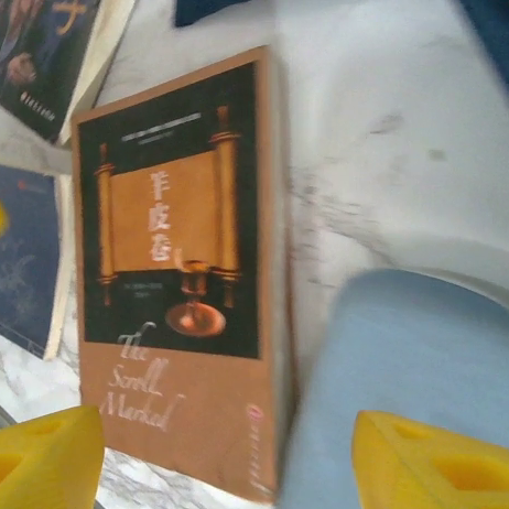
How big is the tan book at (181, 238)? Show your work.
Actual size ≈ 20.6 cm
Edges: (176, 80), (189, 474)
Size in pixels = √((189 - 176)² + (474 - 80)²) = 394 px
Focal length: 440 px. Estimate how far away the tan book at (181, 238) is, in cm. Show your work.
Distance = focal length × actual size / size in pixels = 440 × 20.6 / 394 = 23.0 cm
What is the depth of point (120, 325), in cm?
25.6
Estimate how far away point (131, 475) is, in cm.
27.1
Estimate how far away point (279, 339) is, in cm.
19.7
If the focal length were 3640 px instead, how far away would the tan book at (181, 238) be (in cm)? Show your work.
Distance = focal length × actual size / size in pixels = 3640 × 20.6 / 394 = 190.3 cm
